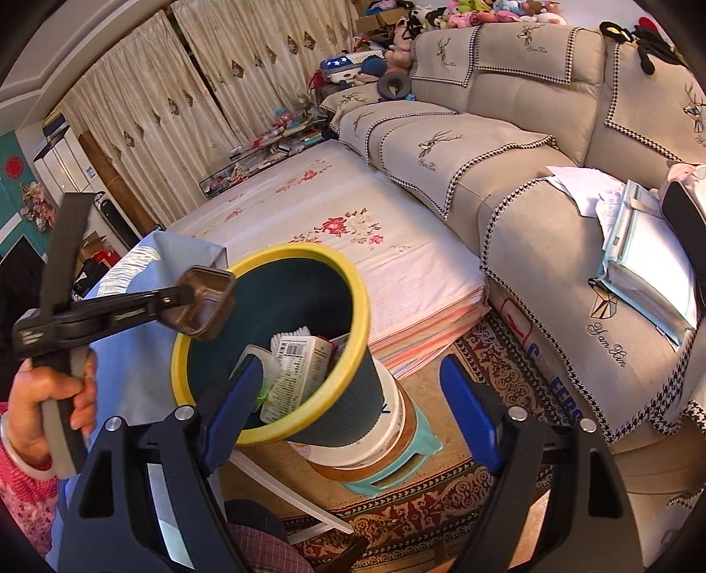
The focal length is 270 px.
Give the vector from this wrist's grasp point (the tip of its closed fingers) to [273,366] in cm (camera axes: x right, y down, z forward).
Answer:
(-9.7, 6.0, 18.8)

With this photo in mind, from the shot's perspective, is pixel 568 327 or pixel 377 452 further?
pixel 568 327

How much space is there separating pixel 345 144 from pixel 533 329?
5.670 feet

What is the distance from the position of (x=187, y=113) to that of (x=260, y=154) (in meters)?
0.964

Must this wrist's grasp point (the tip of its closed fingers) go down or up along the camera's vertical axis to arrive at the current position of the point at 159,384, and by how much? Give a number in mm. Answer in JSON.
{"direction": "down", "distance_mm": 63}

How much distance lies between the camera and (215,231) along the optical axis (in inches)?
63.73

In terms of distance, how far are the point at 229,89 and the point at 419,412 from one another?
2905mm

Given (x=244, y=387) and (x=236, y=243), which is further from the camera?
(x=236, y=243)

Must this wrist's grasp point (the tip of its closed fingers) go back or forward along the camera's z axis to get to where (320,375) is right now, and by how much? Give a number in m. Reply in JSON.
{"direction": "forward", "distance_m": 0.168}

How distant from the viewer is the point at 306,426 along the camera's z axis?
0.181 metres

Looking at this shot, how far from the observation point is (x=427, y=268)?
85.8 centimetres

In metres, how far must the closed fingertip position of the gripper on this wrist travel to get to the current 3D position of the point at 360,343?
0.079

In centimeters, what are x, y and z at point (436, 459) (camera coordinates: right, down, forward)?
(24.8, 49.6, 64.6)

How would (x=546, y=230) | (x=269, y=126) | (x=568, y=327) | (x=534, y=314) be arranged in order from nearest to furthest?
(x=568, y=327)
(x=546, y=230)
(x=534, y=314)
(x=269, y=126)

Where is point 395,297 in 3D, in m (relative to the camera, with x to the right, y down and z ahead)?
(0.135, 0.028, 0.823)

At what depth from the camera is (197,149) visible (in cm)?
216.1

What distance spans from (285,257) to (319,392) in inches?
7.33

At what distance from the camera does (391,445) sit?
408 mm

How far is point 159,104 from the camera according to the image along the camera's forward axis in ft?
5.412

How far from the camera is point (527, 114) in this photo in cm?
76.8

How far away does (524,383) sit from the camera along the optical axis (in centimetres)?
69.5

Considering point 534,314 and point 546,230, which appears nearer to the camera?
point 546,230

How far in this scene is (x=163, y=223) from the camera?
7.874ft

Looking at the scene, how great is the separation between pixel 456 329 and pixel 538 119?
91.0 centimetres

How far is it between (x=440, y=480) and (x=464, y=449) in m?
0.115

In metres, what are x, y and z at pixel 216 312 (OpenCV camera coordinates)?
(-0.119, 0.022, 0.221)

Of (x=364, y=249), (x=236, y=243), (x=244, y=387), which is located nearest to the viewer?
(x=244, y=387)
